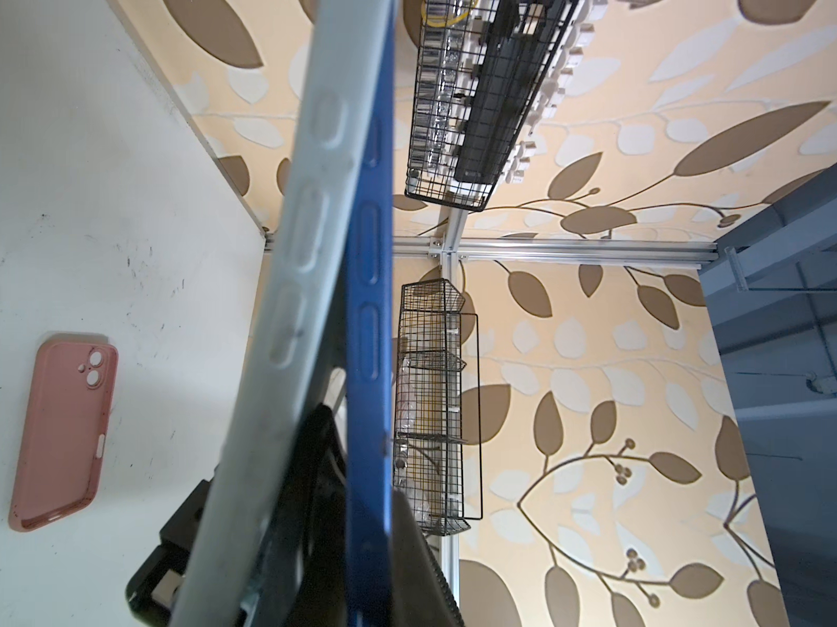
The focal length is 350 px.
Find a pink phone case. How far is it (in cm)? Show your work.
Location: (57, 475)
Edge pixels: (23, 431), (103, 444)
Span in the image = sqrt((103 - 23)**2 + (444 - 431)**2) = 81 px
True span ~ 7.6 cm
Distance = focal length * true span / span in the image = 350 * 7.6 / 81 = 32.8 cm
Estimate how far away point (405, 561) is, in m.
0.068
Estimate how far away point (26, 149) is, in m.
0.288
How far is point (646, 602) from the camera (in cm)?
56.8
